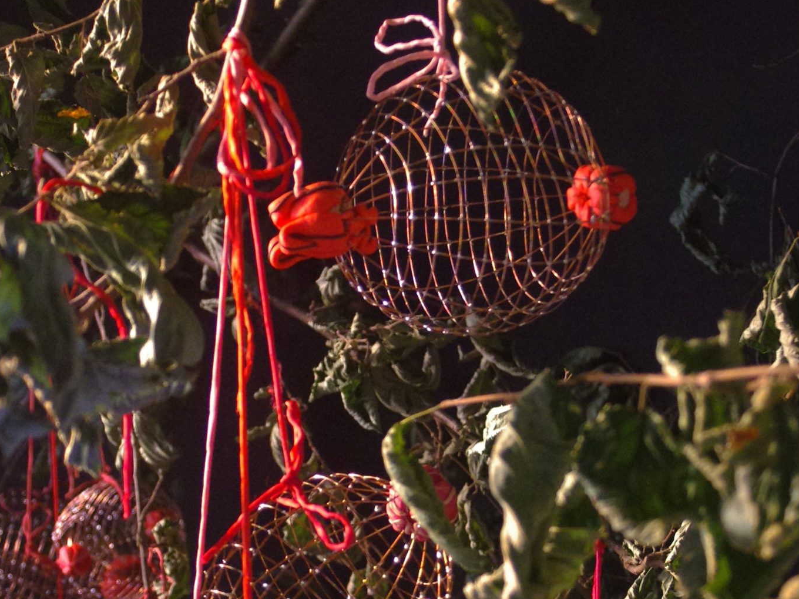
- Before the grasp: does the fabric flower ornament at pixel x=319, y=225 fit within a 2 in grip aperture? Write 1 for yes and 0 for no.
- 1
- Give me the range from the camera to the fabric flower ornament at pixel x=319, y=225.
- 54.8 cm
